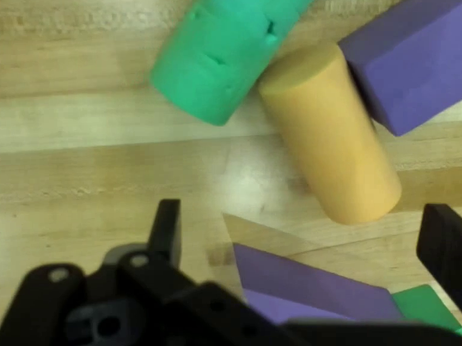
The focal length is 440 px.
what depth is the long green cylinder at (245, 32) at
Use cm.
Roughly 15.6 centimeters from the viewpoint.
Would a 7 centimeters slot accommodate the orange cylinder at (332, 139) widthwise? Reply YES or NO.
YES.
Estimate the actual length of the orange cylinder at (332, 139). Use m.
0.080 meters.
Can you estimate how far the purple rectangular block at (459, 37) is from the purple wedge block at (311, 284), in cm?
They're about 13.8 centimeters apart.
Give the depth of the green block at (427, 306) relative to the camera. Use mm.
Roughly 254 millimeters.
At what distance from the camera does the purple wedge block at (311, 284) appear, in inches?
Approximately 9.2 inches.
